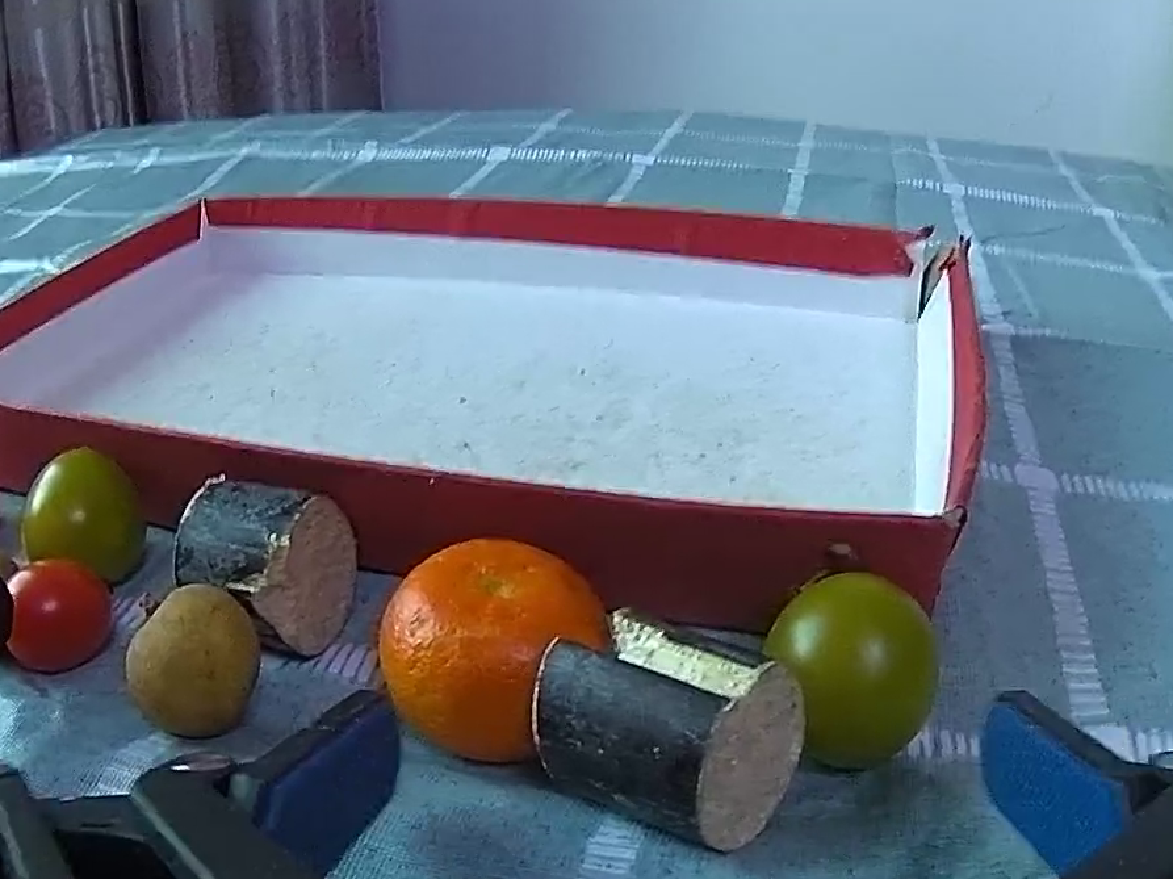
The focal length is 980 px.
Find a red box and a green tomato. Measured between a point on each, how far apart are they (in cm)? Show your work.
Red box: pixel (712, 407), depth ~ 30.0 cm
Green tomato: pixel (858, 639), depth ~ 16.8 cm
Offset in the image plane ~ 5.4 cm
Depth offset = 30.0 - 16.8 = 13.2 cm
Distance = sqrt(offset in the image plane**2 + depth offset**2) = sqrt(5.4**2 + 13.2**2) = 14.3 cm
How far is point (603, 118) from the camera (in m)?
0.681
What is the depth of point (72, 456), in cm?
21.0
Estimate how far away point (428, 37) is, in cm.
132.8
